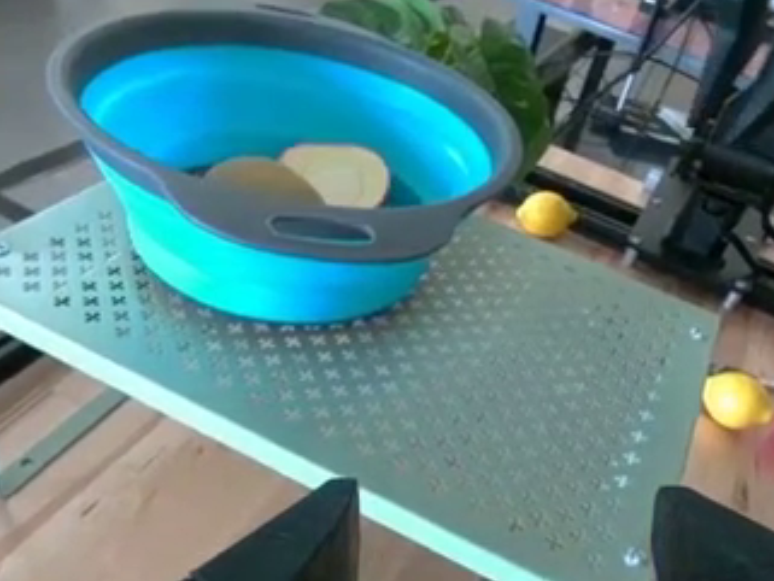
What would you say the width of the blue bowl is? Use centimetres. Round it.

16

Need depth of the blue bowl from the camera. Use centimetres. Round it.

39

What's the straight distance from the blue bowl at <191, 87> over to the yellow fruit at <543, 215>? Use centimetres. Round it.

42

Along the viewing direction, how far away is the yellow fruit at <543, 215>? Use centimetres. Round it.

75

